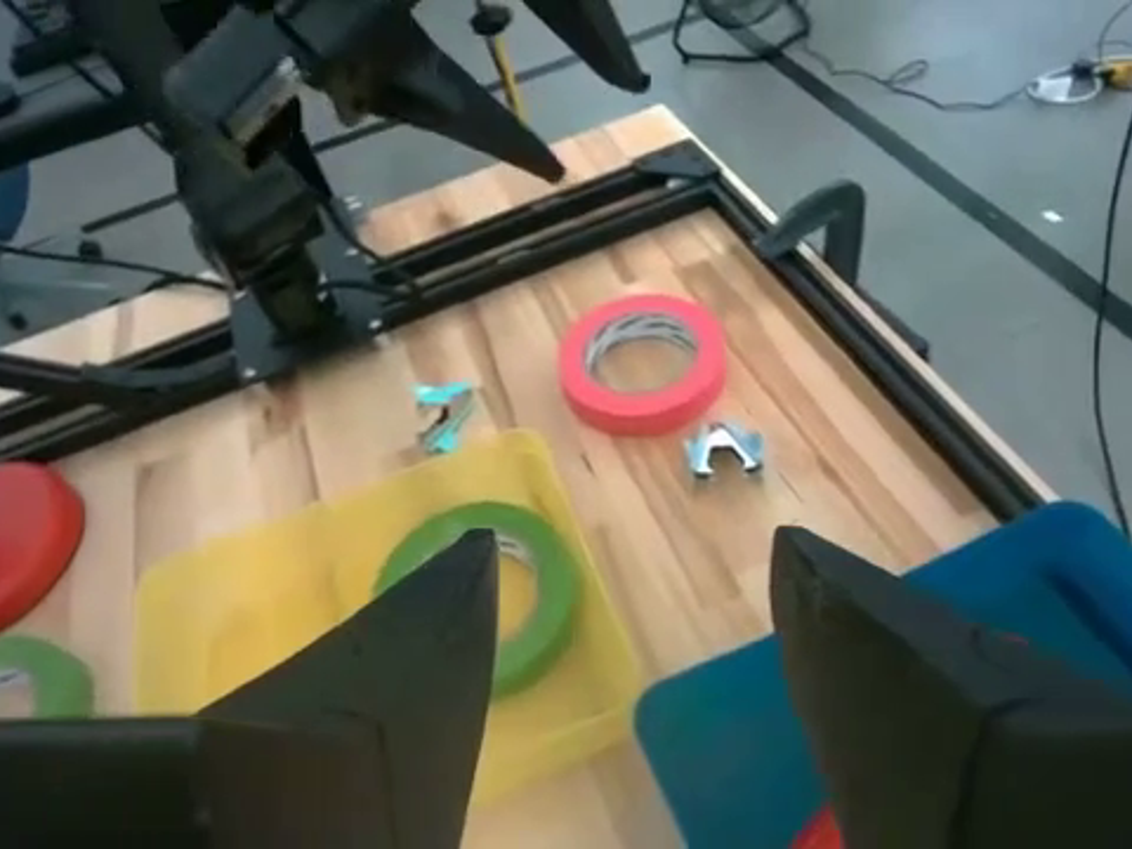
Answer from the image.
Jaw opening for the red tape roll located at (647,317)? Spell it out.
One hundred eighteen millimetres
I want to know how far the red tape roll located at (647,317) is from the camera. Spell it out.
Five hundred seventy-nine millimetres
